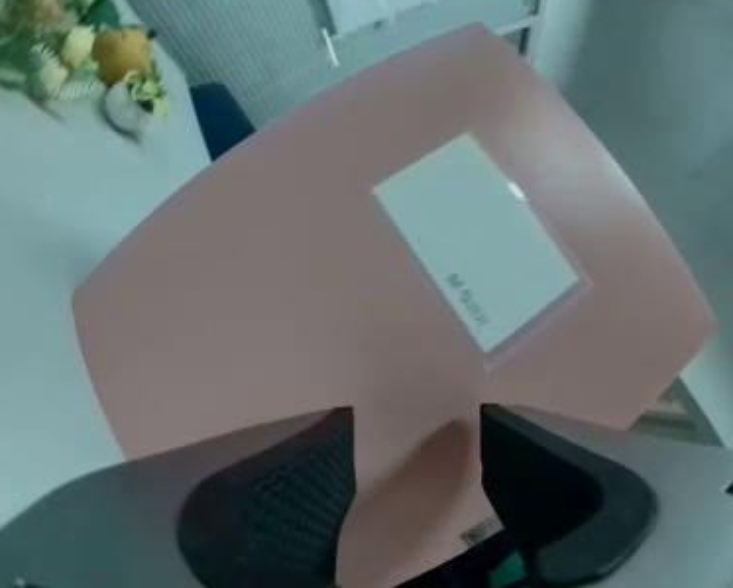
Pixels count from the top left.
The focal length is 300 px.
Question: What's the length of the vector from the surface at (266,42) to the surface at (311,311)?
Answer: 120.3 centimeters

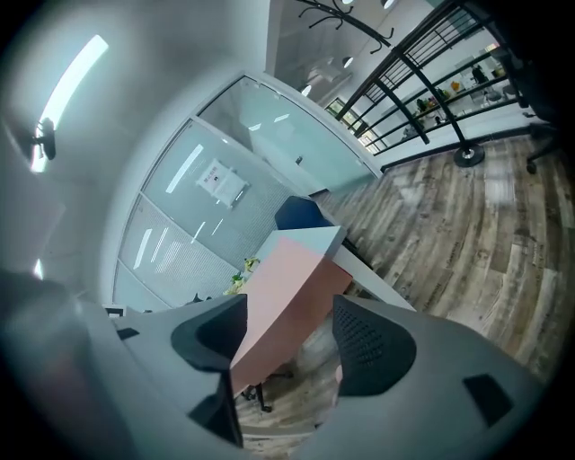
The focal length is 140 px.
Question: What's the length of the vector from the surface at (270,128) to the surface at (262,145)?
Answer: 51.3 centimeters

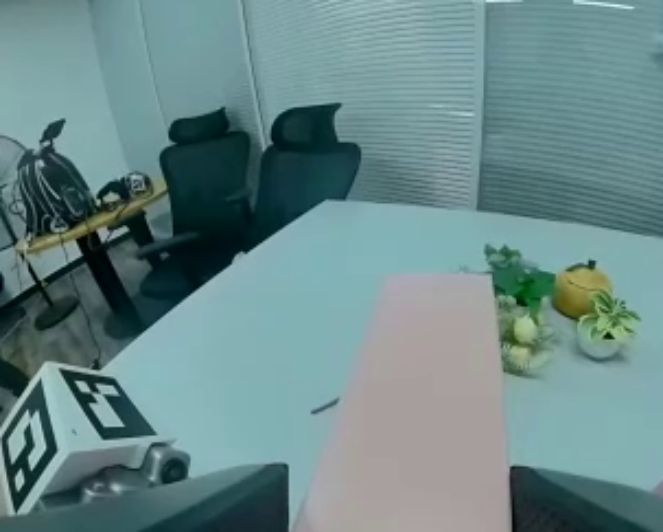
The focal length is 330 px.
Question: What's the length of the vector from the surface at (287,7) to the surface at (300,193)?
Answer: 83.7 centimeters

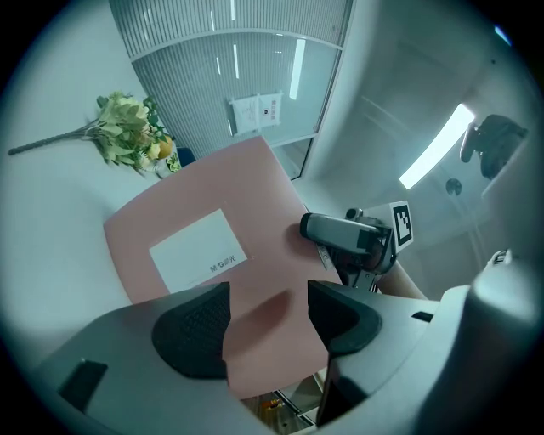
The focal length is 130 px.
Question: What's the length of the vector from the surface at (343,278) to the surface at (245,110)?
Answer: 130.9 centimeters

